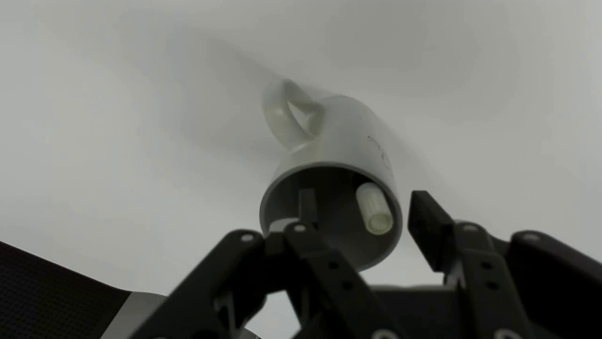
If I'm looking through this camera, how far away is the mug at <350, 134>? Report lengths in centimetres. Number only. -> 20.6
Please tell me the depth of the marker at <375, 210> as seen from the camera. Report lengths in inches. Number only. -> 7.0
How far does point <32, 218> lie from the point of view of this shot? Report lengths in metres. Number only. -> 0.423
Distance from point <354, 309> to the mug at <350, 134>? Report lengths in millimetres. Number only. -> 140
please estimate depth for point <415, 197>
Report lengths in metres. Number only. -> 0.161
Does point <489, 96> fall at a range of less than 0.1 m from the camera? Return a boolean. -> False
